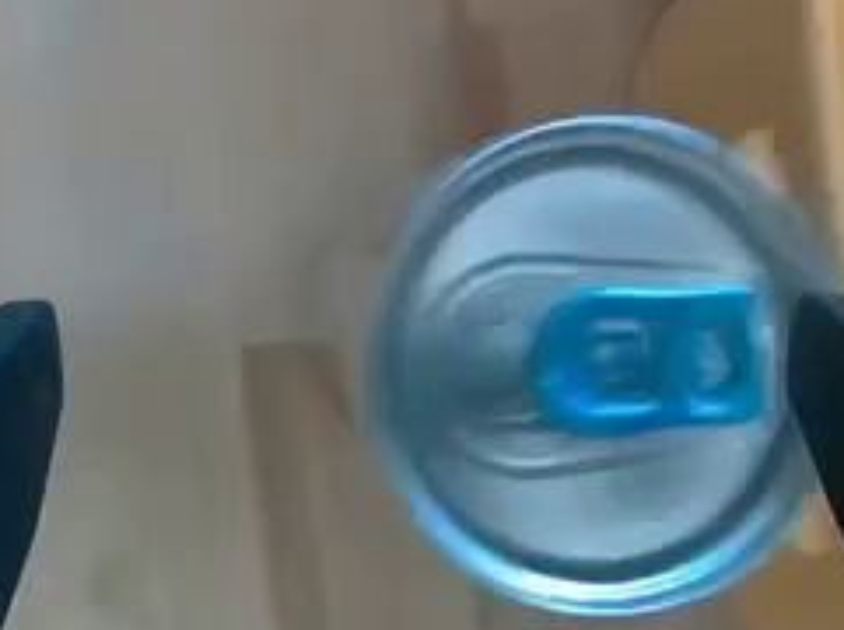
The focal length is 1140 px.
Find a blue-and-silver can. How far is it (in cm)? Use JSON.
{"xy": [607, 257], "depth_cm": 11.9}
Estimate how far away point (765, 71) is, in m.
0.15
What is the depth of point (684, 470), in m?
0.12
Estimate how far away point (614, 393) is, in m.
0.12
